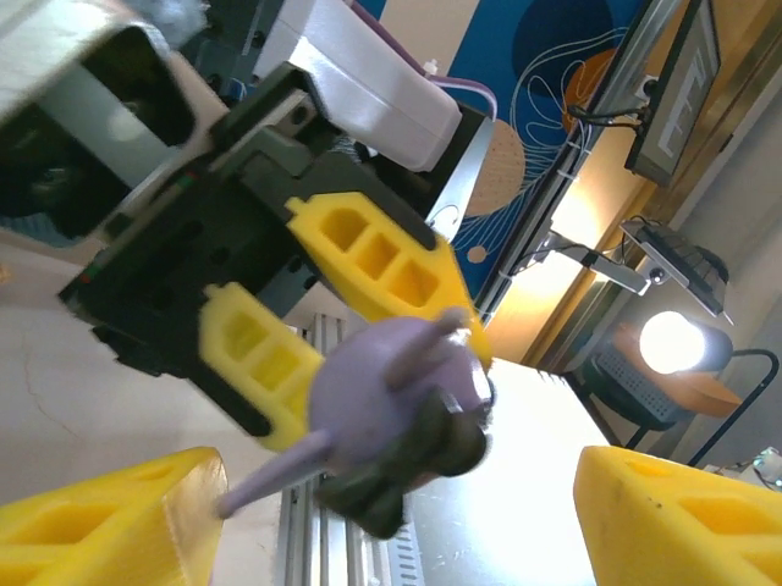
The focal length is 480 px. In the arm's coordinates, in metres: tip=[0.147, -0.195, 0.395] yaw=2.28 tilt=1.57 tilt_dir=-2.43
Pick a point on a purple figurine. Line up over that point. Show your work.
Purple figurine: at (400, 397)
Spot straight below the gripper: (399, 471)
Offset right in the image ≈ -0.007 m
Offset up in the image ≈ 0.002 m
Image right, in the arm's axes = (cos(yaw), sin(yaw)) = (cos(2.28), sin(2.28)) = (-0.651, 0.759)
Image up, in the arm's axes = (-sin(yaw), cos(yaw)) = (-0.759, -0.651)
Move = offset right × image right + offset up × image up = -0.007 × (-0.651, 0.759) + 0.002 × (-0.759, -0.651) = (0.003, -0.007) m
New position = tip + move = (0.147, -0.195) + (0.003, -0.007) = (0.150, -0.202) m
Length of the move = √(0.003² + (-0.007)²) = 0.008 m
Lined up already (within 0.02 m)? 0.008 < 0.02, so yes
